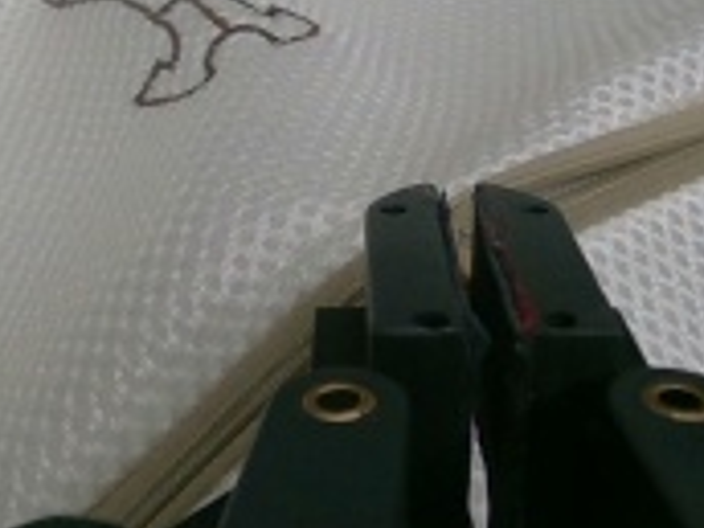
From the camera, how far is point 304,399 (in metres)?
0.07

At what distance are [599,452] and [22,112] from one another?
0.569 feet

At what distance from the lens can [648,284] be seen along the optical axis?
16.3cm

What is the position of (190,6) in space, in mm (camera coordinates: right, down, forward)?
(-39, -63, 214)

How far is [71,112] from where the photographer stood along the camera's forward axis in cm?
20.3

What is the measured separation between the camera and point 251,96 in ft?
0.66

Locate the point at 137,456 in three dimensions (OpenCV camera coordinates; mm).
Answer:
(-30, 27, 129)

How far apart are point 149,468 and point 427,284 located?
2.44 inches

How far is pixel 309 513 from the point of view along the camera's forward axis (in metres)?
0.06

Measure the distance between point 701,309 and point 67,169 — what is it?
135 mm

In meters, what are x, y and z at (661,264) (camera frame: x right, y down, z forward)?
(0.058, 0.000, 0.166)

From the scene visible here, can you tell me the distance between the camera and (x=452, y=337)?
79mm

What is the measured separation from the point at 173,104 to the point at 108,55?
2.3 centimetres

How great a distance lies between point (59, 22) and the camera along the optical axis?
21.2 cm

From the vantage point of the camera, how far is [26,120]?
20.5 centimetres

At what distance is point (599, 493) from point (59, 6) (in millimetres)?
187

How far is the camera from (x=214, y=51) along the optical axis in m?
0.21
